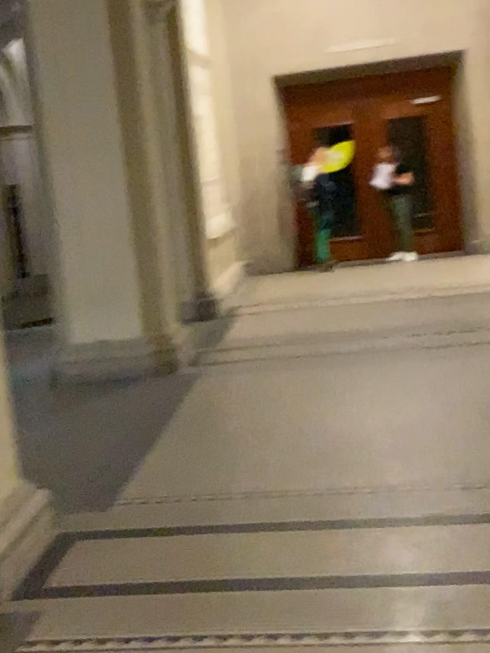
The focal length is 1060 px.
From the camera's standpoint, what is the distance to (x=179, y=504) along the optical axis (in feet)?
15.6

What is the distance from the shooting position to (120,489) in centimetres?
498

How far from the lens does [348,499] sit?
464 cm

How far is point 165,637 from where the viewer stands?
3.46 metres
